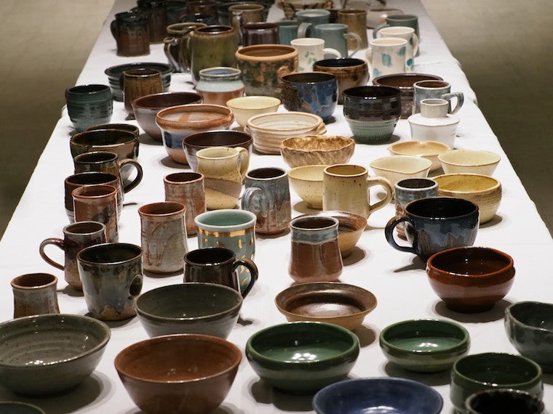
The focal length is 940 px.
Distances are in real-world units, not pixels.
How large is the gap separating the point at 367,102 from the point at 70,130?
919 millimetres

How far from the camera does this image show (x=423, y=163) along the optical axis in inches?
88.0

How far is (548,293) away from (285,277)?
0.49 metres

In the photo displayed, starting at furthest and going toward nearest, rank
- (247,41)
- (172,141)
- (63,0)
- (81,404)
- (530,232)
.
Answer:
1. (63,0)
2. (247,41)
3. (172,141)
4. (530,232)
5. (81,404)

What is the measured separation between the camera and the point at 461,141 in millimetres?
2590

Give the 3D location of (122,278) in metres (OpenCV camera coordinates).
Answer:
(-0.26, 0.12, 1.58)

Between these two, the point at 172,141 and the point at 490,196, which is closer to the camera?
the point at 490,196

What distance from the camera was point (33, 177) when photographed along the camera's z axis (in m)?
2.43

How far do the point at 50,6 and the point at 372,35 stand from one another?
4.11m

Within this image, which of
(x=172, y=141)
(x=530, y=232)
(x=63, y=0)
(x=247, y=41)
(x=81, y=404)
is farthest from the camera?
(x=63, y=0)

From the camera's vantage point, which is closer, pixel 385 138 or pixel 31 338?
pixel 31 338

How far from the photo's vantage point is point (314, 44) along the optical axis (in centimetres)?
322

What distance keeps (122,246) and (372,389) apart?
595mm

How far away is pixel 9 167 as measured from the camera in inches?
185

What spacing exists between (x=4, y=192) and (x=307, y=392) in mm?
3393

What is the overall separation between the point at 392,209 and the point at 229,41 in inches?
50.8

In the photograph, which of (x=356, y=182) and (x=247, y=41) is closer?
(x=356, y=182)

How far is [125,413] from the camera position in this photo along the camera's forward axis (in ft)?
4.33

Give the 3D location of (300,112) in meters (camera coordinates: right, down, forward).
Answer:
(0.07, -0.27, 2.67)

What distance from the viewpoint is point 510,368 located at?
1317mm

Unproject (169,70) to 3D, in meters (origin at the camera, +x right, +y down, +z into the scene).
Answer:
(-0.35, -0.45, 3.11)

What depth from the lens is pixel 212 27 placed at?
3.32m

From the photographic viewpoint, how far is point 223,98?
9.56 feet
